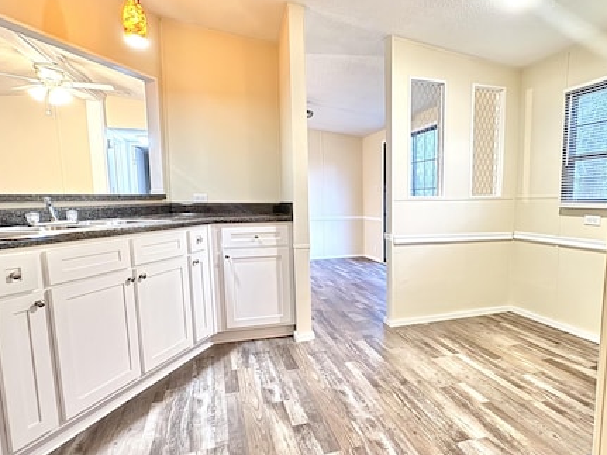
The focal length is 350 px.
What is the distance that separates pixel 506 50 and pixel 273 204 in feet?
8.15

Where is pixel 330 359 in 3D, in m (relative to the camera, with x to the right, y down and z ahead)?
(0.21, 0.97, 2.53)

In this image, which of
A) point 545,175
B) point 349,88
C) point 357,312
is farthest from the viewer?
point 349,88

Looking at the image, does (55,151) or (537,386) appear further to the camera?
(55,151)

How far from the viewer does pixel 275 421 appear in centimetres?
185

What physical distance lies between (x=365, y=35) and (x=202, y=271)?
92.1 inches

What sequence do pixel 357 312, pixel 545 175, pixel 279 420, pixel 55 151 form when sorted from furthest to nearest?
pixel 357 312 → pixel 545 175 → pixel 55 151 → pixel 279 420

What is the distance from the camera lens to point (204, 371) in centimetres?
248

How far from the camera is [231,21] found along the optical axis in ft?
9.87

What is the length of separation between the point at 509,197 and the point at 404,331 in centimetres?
172

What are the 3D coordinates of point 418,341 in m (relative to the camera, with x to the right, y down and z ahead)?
(0.97, 0.95, 2.80)

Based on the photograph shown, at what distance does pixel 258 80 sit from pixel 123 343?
94.9 inches

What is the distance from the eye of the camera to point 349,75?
3950 millimetres

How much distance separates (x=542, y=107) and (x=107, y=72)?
3.66 metres

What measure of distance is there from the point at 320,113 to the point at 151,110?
10.0 ft

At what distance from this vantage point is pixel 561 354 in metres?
2.39

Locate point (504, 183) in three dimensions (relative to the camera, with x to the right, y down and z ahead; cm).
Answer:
(203, -44, 331)

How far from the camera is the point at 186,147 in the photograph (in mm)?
3240

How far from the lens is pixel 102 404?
1.96 metres

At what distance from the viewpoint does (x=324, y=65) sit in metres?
3.72

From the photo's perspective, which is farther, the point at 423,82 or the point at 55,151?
the point at 423,82

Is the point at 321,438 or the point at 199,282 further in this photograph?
the point at 199,282

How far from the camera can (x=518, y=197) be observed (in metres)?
3.31
